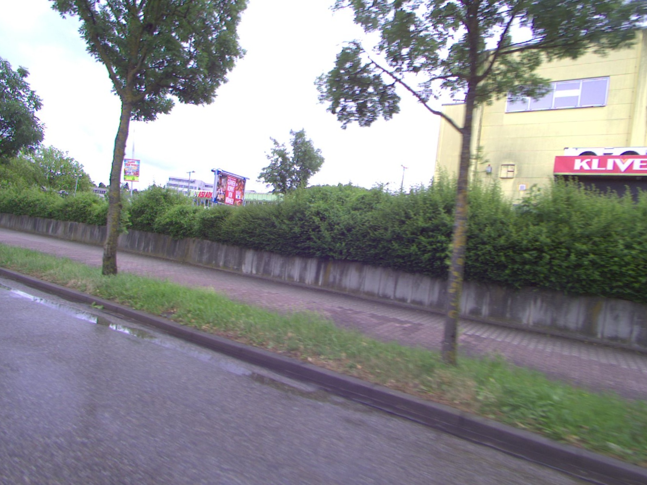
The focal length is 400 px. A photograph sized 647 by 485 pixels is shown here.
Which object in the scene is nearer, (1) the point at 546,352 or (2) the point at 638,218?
(1) the point at 546,352

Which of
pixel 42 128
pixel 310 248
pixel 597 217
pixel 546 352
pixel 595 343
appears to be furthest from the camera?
pixel 42 128

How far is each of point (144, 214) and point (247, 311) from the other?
1243cm

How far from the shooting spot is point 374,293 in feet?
38.4

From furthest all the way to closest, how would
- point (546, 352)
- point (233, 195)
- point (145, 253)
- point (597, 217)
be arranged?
point (233, 195) > point (145, 253) > point (597, 217) > point (546, 352)

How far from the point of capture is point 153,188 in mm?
17324

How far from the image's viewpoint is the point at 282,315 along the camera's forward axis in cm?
710

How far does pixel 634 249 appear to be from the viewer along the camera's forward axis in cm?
829

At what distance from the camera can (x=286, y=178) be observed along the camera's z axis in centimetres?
1543

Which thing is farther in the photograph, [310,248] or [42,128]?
[42,128]

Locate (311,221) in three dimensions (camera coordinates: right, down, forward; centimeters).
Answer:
(-38, -63, 1260)

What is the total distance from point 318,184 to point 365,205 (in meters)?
2.13

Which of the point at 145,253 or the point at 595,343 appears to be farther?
the point at 145,253

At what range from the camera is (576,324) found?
29.6ft

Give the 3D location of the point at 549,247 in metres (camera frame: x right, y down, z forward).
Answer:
(5.08, 0.12, 8.93)

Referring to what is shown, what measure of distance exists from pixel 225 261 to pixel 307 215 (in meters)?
4.33

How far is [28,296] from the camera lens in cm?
768

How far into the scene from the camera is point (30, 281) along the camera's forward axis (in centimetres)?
893

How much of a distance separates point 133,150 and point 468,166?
59.0ft

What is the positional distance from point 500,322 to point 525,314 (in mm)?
612

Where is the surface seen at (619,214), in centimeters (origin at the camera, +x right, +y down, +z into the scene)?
(655, -60, 881)

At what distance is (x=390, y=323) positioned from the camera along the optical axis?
323 inches

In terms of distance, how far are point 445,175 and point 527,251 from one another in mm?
3095
